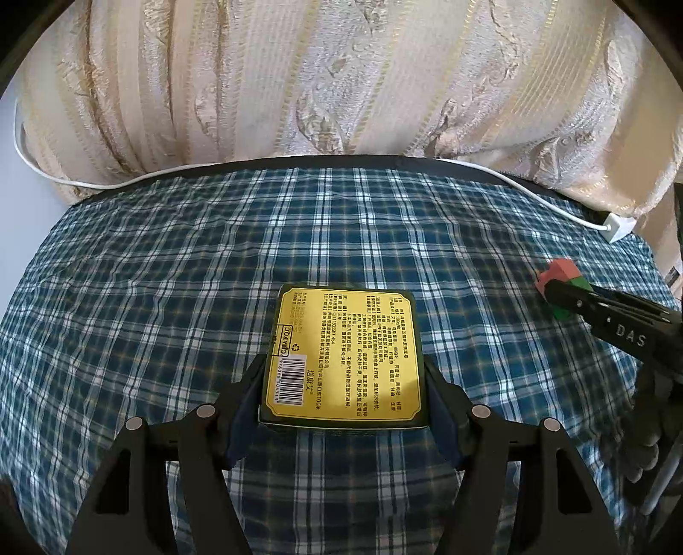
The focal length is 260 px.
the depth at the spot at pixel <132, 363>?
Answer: The camera's distance to the spot at pixel <132, 363> comes out to 12.6 cm.
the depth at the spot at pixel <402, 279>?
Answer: The camera's distance to the spot at pixel <402, 279> comes out to 17.9 cm.
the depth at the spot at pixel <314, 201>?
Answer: The camera's distance to the spot at pixel <314, 201> comes out to 23.6 cm.
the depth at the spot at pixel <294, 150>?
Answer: The camera's distance to the spot at pixel <294, 150> comes out to 30.5 cm.
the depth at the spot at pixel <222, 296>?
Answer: The camera's distance to the spot at pixel <222, 296> comes out to 16.4 cm.
